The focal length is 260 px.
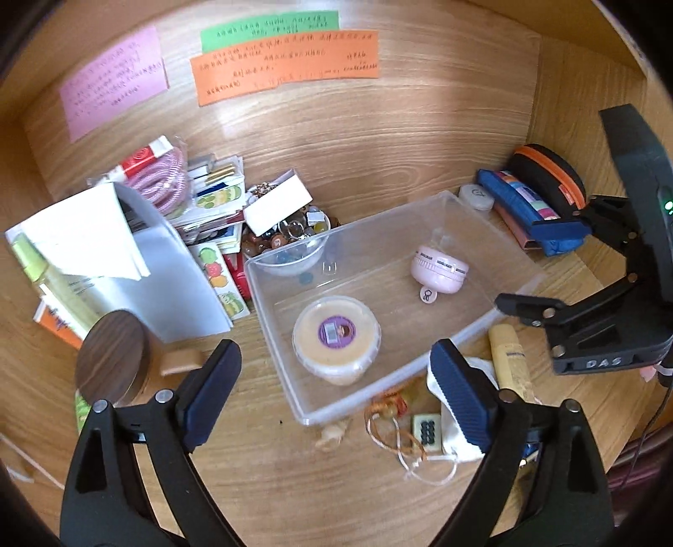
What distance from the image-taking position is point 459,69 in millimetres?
243

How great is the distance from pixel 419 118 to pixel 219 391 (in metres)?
0.36

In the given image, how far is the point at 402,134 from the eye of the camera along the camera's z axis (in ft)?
1.00

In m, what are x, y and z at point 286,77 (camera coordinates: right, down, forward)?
(-0.054, -0.210, 0.217)

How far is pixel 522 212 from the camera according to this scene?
0.30 metres

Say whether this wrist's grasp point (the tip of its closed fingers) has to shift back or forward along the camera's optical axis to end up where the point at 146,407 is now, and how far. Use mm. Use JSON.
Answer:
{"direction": "back", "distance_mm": 74}

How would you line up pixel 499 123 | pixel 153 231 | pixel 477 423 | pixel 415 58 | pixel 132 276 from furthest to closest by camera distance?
pixel 499 123 → pixel 415 58 → pixel 153 231 → pixel 132 276 → pixel 477 423

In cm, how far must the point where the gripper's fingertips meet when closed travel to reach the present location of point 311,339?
6.5

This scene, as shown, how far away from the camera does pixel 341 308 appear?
0.21m

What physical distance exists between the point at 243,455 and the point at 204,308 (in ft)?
0.51

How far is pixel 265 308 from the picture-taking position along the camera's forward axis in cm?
21.8

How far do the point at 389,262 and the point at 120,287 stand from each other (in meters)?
0.31

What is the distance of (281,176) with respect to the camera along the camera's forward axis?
11.62 inches

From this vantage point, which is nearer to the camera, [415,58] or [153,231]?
[153,231]

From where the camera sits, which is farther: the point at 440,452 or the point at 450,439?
the point at 440,452

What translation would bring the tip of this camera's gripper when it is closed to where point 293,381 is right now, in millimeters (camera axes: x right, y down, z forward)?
(-29, 41, 37)

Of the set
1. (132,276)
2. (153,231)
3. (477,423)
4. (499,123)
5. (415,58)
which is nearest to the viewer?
(477,423)

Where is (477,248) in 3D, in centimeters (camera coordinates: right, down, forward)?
(16.9, -2.9, 27.7)

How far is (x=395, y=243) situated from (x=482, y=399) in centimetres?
26.0

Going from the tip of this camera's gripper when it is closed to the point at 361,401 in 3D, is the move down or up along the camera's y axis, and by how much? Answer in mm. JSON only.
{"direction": "down", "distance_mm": 48}

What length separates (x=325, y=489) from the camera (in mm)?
160

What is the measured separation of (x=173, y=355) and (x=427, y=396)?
220 mm

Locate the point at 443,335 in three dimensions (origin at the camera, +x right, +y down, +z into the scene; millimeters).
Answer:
(114, 66, 252)

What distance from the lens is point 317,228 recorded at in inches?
11.51

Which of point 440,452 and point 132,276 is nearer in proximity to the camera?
point 132,276

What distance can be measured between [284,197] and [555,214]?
15.23 inches

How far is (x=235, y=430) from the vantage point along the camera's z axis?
0.649ft
